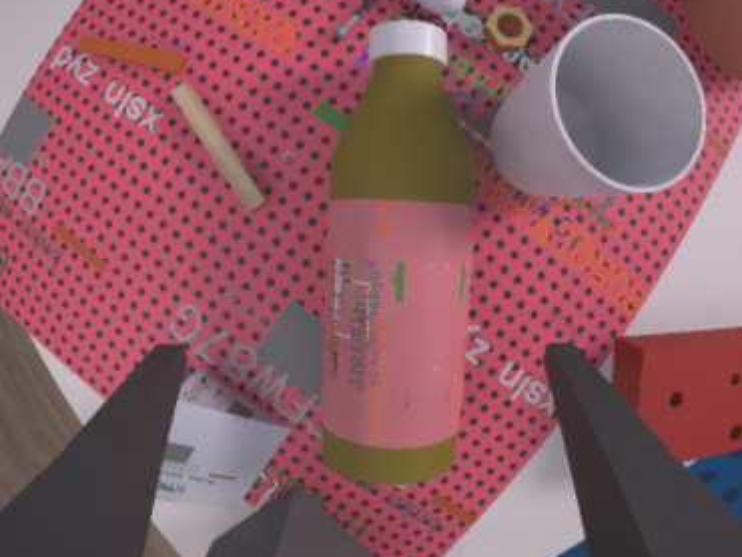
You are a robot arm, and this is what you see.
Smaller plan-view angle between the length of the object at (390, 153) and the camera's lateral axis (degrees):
87
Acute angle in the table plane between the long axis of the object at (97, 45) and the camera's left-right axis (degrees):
18
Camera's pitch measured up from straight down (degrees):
6
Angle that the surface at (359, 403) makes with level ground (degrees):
28
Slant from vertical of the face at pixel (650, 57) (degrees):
0
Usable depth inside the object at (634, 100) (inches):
3.0
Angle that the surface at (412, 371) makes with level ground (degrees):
10
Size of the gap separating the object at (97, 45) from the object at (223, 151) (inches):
0.3
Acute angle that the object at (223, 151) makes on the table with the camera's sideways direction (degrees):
55
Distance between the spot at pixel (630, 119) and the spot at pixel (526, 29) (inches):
2.5
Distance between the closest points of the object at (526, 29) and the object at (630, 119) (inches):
0.7
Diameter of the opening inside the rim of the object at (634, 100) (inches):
2.1
